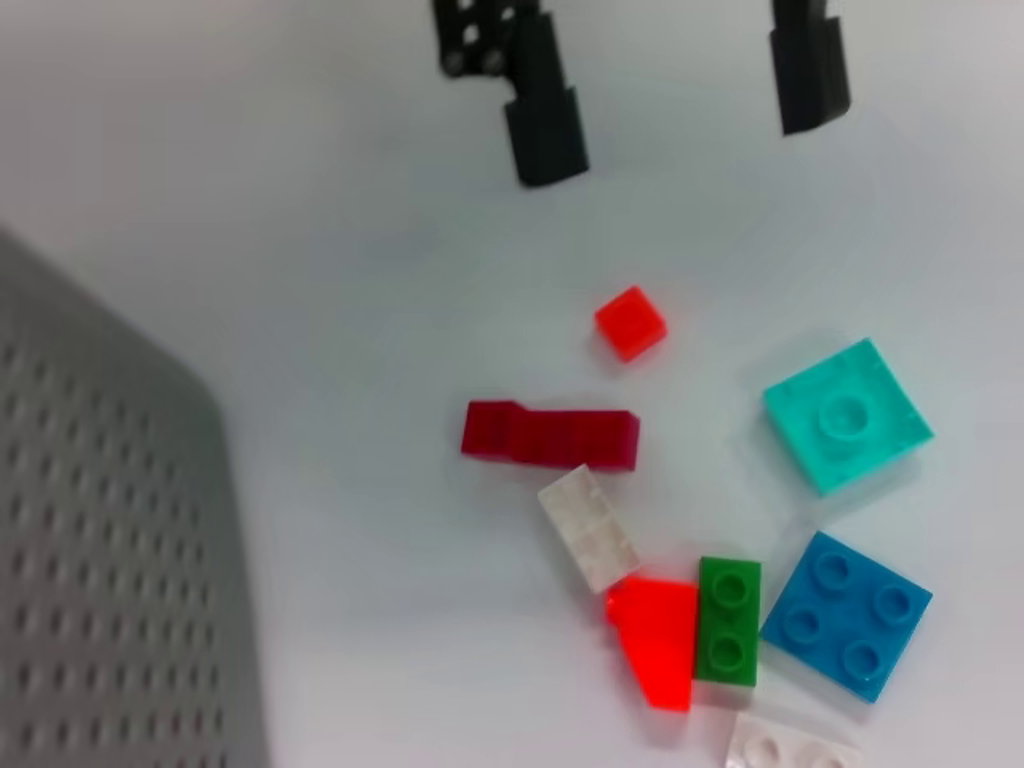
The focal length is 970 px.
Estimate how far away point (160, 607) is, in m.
0.226
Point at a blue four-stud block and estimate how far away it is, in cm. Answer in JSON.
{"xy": [844, 616], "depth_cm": 24.6}
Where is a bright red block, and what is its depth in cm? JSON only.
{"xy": [631, 324], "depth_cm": 27.9}
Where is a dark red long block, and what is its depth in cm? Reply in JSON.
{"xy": [506, 431], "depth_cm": 27.4}
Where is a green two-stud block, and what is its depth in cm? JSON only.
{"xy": [730, 583], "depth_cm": 25.3}
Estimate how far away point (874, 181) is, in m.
0.285
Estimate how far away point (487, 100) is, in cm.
31.8
